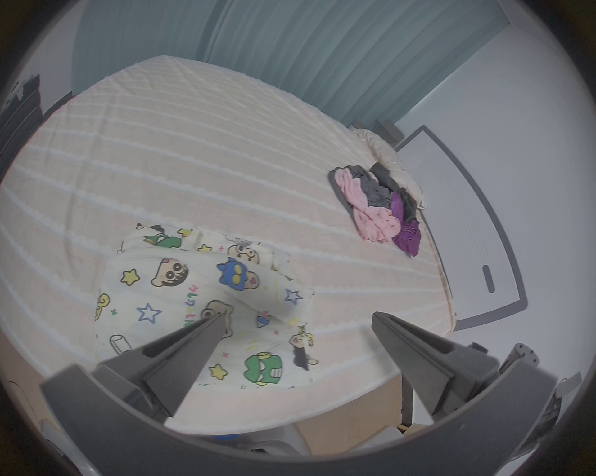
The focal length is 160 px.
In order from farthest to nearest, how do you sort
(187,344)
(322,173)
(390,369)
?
(322,173)
(390,369)
(187,344)

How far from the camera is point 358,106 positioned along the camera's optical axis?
1.167m

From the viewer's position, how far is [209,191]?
28.1cm

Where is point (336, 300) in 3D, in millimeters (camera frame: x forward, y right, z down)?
(318, 82, 130)

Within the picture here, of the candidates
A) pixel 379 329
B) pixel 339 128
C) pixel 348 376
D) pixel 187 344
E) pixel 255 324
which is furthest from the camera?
pixel 339 128

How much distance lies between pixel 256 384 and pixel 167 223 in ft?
0.868

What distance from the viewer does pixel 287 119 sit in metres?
0.599

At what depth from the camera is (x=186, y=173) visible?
10.59 inches

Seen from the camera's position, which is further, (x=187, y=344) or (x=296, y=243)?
(x=296, y=243)

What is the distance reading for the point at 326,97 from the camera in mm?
1049

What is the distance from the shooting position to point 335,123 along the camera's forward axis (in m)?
0.953

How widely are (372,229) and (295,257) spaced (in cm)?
26.5

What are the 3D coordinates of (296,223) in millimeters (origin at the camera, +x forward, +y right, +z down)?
(354, -2, -32)

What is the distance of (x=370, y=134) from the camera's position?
1.041 meters

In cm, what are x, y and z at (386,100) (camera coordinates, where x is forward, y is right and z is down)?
(108.4, 82.5, -128.0)

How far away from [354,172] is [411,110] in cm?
143.8

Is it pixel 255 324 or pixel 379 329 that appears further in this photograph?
pixel 255 324

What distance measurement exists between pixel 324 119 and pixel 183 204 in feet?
3.210

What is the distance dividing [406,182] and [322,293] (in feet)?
3.013

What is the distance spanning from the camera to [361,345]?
296mm

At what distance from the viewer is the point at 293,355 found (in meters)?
0.183

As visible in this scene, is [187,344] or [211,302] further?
[211,302]

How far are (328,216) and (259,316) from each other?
30.6 cm
